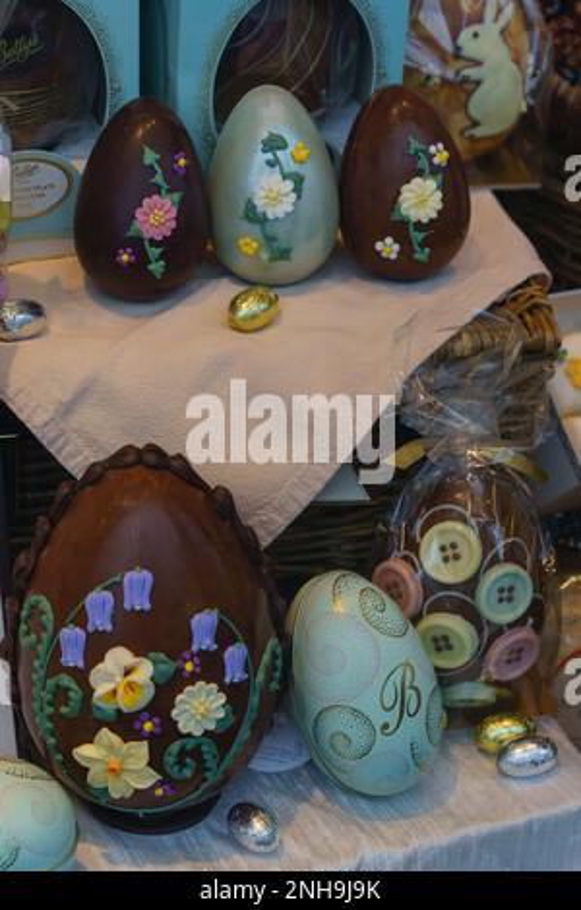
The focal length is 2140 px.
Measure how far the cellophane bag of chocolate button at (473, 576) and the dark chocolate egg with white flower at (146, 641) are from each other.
0.7 ft
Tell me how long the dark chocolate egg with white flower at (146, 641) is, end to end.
0.7 ft
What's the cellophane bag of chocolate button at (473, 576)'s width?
0.3 ft
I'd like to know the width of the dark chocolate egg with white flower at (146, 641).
0.5 ft
